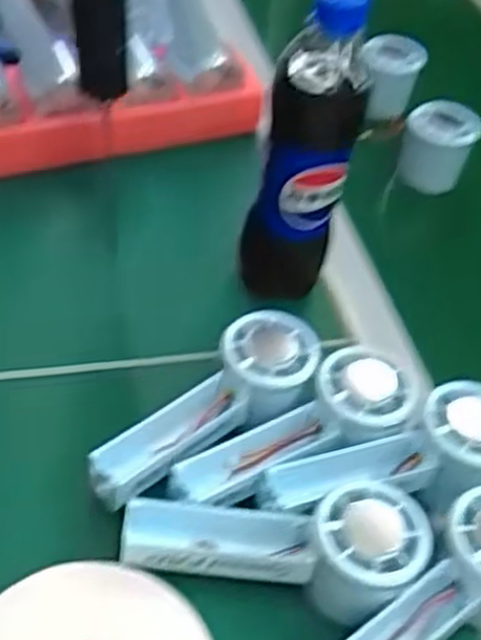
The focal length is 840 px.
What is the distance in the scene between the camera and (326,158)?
0.53 m

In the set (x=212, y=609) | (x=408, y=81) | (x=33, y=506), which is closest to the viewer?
(x=212, y=609)

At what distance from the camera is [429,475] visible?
48.4cm

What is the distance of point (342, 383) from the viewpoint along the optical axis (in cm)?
49.9

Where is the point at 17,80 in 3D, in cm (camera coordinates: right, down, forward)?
(-19.1, -20.5, 70.9)

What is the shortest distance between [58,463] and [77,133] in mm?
261

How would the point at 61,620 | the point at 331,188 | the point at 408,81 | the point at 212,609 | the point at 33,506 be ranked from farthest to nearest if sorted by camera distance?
the point at 408,81 > the point at 33,506 > the point at 331,188 > the point at 212,609 > the point at 61,620

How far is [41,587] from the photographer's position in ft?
1.39

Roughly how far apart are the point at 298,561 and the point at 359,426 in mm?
89

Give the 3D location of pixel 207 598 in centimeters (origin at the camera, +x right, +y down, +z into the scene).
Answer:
(-1.8, 14.9, 45.7)

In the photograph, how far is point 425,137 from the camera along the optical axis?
728 mm

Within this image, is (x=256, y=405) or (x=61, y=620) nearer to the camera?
(x=61, y=620)

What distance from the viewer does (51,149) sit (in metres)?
0.68

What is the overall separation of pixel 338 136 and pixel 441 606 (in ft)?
0.97

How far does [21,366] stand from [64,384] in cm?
3.5

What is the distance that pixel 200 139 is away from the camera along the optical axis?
74.5 cm

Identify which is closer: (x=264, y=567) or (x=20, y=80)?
(x=264, y=567)

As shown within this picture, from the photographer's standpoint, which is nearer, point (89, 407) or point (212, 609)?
point (212, 609)

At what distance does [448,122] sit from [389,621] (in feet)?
1.47

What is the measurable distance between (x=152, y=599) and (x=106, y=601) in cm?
2.3

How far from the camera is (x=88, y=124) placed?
0.67m

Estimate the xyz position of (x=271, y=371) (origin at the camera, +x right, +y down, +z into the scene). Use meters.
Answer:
(0.018, 0.030, 0.493)

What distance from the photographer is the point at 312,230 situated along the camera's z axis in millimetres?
578
